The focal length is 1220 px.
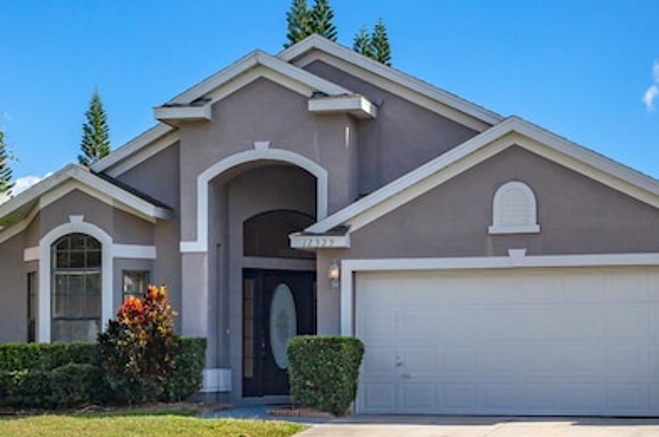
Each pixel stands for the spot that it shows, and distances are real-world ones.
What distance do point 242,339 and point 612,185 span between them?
811cm

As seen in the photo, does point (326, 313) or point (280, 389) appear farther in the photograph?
point (280, 389)

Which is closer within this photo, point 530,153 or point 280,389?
point 530,153

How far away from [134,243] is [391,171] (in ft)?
16.0

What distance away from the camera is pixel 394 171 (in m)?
22.2

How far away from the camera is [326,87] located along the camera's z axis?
850 inches

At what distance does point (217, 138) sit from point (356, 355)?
5220mm

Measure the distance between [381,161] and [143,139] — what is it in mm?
4562

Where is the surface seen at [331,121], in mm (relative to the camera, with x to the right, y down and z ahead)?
(31, -1722, 21641)

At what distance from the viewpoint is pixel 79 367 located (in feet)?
68.8

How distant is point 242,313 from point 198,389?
2.26 m

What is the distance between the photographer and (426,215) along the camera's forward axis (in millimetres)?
19611

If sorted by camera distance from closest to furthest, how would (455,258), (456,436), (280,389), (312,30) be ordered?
1. (456,436)
2. (455,258)
3. (280,389)
4. (312,30)

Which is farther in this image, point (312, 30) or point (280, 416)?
point (312, 30)

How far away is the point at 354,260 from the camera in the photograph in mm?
19906

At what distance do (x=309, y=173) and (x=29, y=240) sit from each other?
551 centimetres

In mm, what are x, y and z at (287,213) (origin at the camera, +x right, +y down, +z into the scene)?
(-818, -98, 23812)

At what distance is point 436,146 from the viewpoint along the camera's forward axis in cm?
2224

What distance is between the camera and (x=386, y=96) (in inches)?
893

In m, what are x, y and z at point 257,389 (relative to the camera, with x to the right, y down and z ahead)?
(-1.39, 3.30, 23.47)

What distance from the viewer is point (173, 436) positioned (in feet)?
52.8

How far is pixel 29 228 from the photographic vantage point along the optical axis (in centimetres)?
2347

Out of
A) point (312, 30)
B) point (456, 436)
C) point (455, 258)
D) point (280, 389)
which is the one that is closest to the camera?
point (456, 436)
